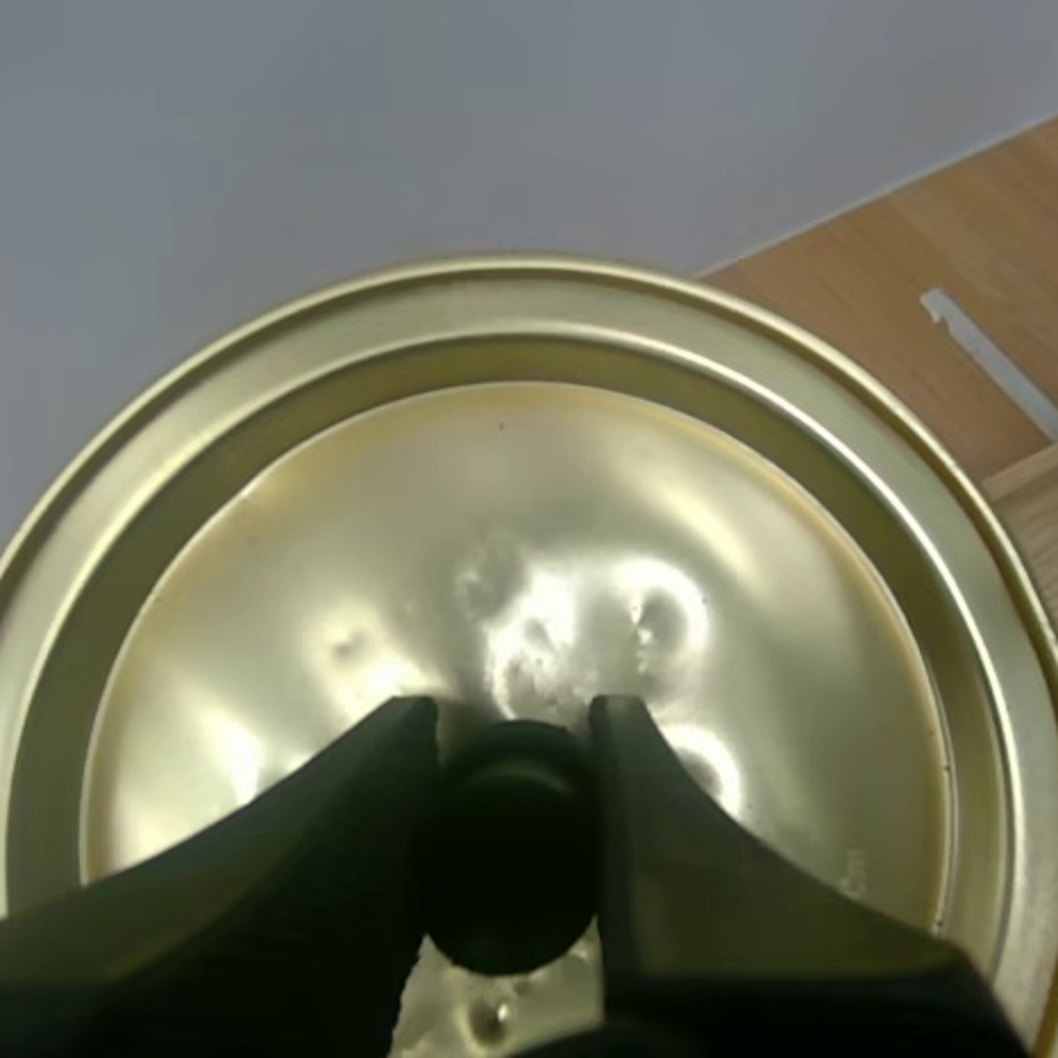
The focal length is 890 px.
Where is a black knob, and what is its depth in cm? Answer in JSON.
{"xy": [514, 854], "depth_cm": 11.0}
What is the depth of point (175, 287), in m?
0.267
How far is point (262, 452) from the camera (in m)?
0.139
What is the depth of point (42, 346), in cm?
26.0
